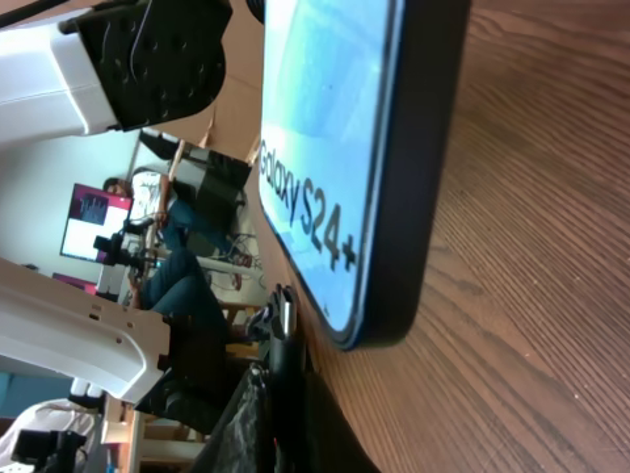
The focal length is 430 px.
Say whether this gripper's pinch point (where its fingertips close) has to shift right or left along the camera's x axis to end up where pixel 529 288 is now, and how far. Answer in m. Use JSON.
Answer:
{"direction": "right", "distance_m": 0.131}

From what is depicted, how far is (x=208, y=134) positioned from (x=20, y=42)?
2.100ft

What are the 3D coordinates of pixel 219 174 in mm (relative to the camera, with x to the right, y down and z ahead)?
(-908, -593, 4020)

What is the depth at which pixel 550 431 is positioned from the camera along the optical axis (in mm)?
224

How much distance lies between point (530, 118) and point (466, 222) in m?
0.080

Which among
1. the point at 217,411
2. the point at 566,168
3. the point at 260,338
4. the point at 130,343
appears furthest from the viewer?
the point at 260,338

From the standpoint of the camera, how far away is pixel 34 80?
7.93 inches

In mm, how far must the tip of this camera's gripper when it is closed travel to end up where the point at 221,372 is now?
336

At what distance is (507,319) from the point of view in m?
0.264

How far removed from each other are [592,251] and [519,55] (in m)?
0.160

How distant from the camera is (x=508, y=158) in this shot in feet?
0.969

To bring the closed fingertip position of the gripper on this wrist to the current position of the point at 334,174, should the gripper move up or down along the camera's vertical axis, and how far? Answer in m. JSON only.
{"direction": "up", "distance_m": 0.042}

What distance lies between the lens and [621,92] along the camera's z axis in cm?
23.9

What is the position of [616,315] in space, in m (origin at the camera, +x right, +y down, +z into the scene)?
(0.146, 0.039, 0.212)

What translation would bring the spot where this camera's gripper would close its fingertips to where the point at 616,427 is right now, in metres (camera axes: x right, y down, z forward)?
(0.142, 0.053, 0.105)

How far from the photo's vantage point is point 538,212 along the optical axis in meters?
0.264

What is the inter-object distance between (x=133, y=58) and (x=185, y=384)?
0.266 meters

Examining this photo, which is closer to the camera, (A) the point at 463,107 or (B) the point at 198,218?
(A) the point at 463,107

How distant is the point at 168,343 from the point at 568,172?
33.3cm

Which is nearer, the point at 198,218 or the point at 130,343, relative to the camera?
the point at 130,343

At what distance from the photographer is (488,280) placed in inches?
11.14

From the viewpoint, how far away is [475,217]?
30.7 cm

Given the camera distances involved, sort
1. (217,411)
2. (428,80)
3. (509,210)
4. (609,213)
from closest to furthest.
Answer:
(428,80) → (609,213) → (509,210) → (217,411)

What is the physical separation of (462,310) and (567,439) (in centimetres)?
9.7

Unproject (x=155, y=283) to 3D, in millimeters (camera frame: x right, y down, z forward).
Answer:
(-785, 229, 2061)

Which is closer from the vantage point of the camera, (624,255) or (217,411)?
(624,255)

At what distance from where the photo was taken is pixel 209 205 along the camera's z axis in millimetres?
3847
